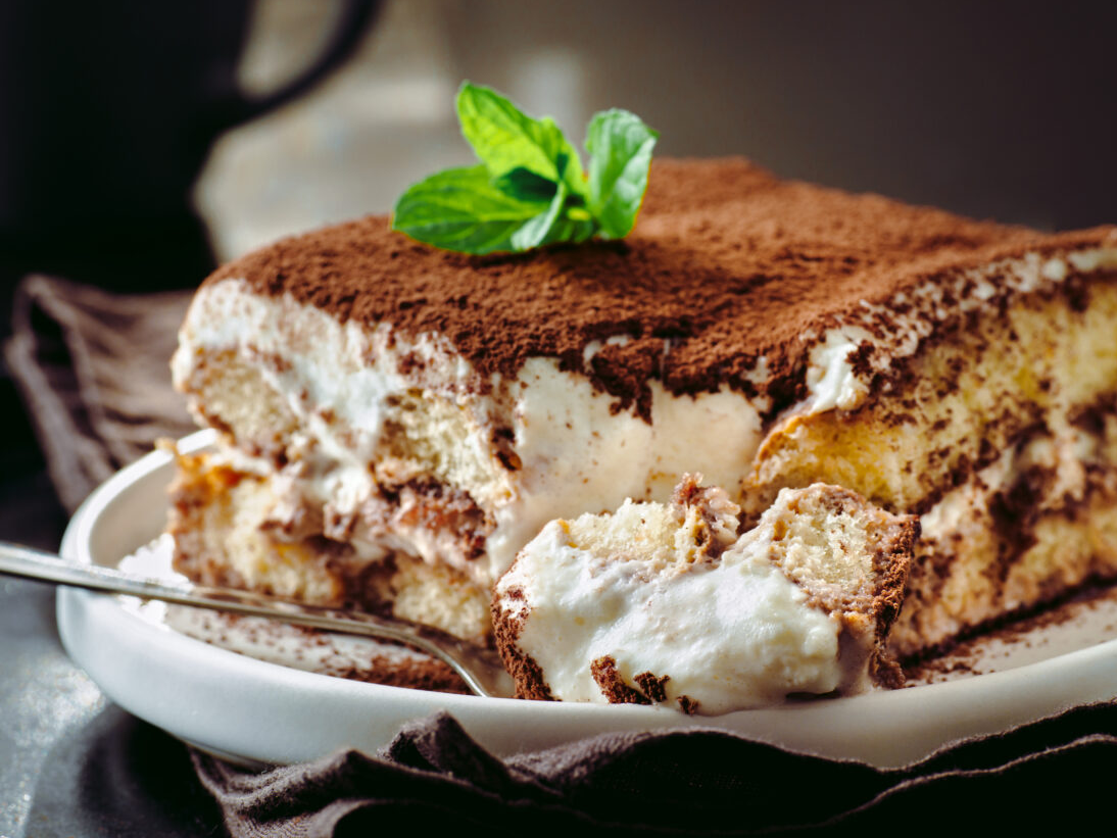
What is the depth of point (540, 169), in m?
0.564
